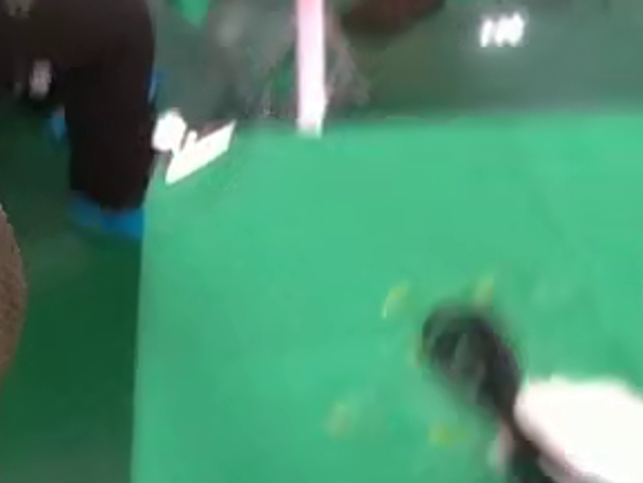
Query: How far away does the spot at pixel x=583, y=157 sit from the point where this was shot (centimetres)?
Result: 77 cm.
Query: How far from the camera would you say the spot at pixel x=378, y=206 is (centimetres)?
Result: Approximately 73 cm.
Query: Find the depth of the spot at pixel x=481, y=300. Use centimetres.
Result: 66 cm from the camera.
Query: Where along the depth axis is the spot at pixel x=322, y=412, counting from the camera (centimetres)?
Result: It's roughly 59 cm from the lens.
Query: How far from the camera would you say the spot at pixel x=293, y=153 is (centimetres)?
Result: 79 cm.
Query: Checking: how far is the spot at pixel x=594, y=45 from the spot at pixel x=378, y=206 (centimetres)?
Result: Best guess: 145 cm.
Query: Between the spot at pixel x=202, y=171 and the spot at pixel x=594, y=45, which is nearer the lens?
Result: The spot at pixel x=202, y=171 is closer.
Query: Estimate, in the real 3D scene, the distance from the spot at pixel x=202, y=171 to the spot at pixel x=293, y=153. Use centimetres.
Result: It comes to 8 cm.
